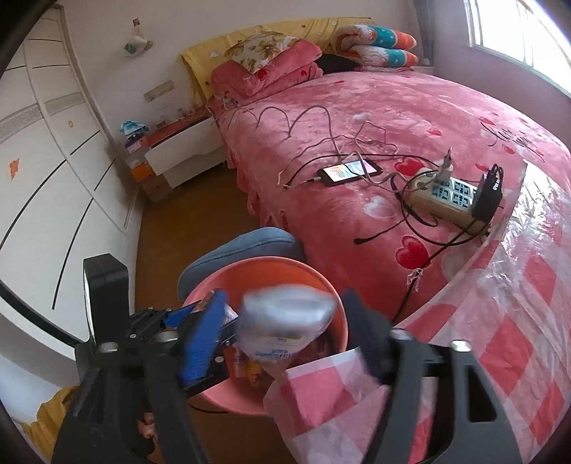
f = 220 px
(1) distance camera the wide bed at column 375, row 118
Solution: 63.6 cm
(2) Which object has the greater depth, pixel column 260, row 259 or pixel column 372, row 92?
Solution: pixel column 372, row 92
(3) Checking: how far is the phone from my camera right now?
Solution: 44.5 cm
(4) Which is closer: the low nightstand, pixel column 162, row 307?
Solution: pixel column 162, row 307
